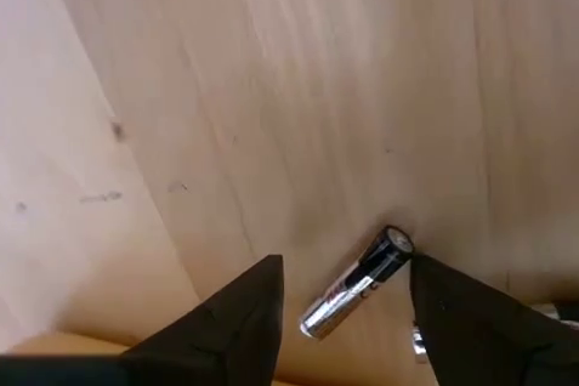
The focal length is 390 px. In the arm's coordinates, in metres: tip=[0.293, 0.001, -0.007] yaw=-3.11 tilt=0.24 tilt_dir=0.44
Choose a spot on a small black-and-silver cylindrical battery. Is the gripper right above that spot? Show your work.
Small black-and-silver cylindrical battery: at (356, 284)
Spot straight below the gripper: (357, 271)
Gap right in the picture ≈ 0.001 m
Gap up in the picture ≈ 0.001 m
Picture right, in the arm's axes = (cos(yaw), sin(yaw)) = (cos(-3.11), sin(-3.11)) = (-1.000, -0.032)
Picture up, in the arm's axes = (-sin(yaw), cos(yaw)) = (0.032, -1.000)
Move = gap right × picture right + gap up × picture up = 0.001 × (-1.000, -0.032) + 0.001 × (0.032, -1.000) = (-0.001, -0.001) m
Target = tip + move = (0.293, 0.001) + (-0.001, -0.001) = (0.292, 0.000) m
Length of the move = √((-0.001)² + (-0.001)²) = 0.001 m
Lined up (within 0.02 m)? 0.001 < 0.02, so yes
